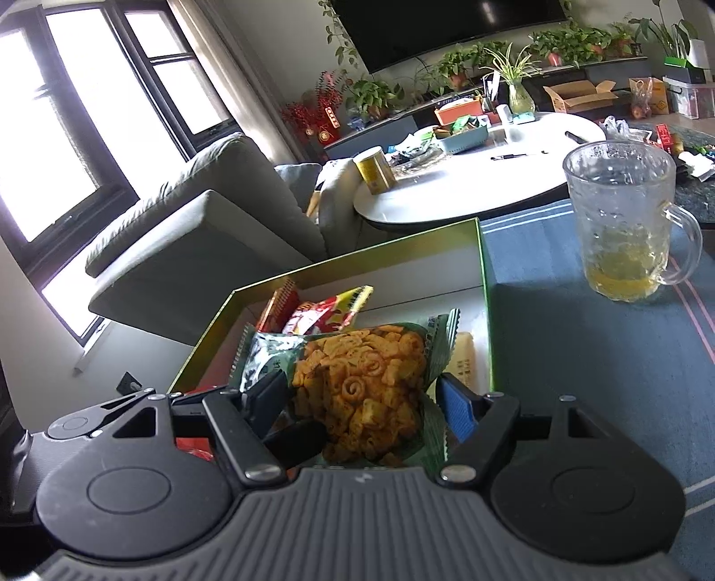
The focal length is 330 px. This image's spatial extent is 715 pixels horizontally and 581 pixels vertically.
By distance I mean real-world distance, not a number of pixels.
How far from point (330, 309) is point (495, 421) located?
157 mm

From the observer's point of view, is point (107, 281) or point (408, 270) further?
point (107, 281)

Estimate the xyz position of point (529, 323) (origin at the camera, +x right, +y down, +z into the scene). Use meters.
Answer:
(0.124, 0.020, 0.223)

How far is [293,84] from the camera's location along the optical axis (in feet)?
6.768

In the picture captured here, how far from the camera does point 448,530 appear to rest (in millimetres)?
42

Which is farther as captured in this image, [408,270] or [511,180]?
[511,180]

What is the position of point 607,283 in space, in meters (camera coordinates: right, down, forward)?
(0.176, -0.010, 0.190)

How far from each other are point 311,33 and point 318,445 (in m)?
2.557

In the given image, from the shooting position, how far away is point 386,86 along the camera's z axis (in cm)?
189.6

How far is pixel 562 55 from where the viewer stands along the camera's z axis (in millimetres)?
1458

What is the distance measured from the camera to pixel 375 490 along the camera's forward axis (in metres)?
0.052

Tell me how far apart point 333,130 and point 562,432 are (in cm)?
243.0

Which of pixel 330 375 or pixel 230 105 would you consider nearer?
pixel 330 375

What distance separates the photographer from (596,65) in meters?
1.373

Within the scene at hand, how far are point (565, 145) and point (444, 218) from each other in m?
0.385

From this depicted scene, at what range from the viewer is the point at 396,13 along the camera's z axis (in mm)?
1611

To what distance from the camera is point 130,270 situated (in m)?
0.531

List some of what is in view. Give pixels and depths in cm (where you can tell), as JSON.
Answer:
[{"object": "pale yellow wrapped bar", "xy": [465, 362], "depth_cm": 19.7}, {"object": "shallow green-rimmed cardboard box", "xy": [485, 313]}, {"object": "dark blue striped cloth", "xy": [581, 358], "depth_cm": 17.9}, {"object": "yellow-edged red packet", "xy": [330, 313], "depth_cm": 21.7}, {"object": "grey sofa", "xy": [200, 215], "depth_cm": 45.7}, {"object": "little amber liquid", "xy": [623, 286], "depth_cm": 17.9}]
